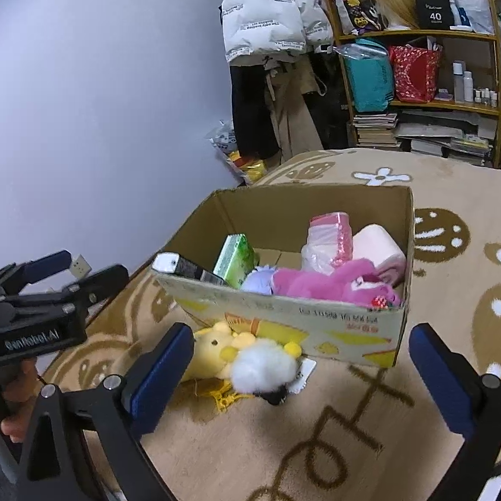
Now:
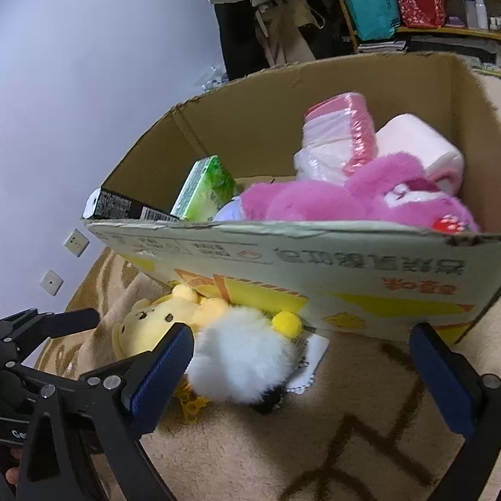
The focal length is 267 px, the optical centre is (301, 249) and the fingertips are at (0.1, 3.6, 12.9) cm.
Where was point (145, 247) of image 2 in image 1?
[212, 297]
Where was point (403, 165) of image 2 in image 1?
[363, 266]
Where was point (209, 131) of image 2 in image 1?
[239, 214]
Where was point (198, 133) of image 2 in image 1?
[230, 213]
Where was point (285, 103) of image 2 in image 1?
[297, 207]
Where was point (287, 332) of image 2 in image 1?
[293, 353]
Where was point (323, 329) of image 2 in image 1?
[312, 355]
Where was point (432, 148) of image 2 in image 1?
[386, 251]
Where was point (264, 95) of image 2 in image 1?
[284, 199]
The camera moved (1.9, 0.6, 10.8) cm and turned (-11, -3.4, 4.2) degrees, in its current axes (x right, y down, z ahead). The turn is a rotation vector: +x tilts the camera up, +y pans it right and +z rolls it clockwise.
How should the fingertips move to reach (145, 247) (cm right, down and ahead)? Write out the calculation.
Match in image 1: (212, 297)
Lens distortion: too large to triangulate
Depth: about 12.4 cm
Right of the camera: about -8.3 cm
Down from the camera: about -0.1 cm
Offset = (right, down, depth) - fingertips = (-8.3, -0.1, 12.4) - (0.1, 3.6, 12.9) = (-8.4, -3.7, -0.5) cm
Between the fingers? no
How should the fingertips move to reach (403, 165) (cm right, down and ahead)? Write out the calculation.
Match in image 1: (363, 266)
Lens distortion: too large to triangulate
Depth: about 11.0 cm
Right of the camera: about 4.6 cm
Down from the camera: about -3.8 cm
Offset = (right, down, depth) - fingertips = (4.6, -3.8, 11.0) - (0.1, 3.6, 12.9) = (4.5, -7.4, -1.9) cm
Between the fingers? no
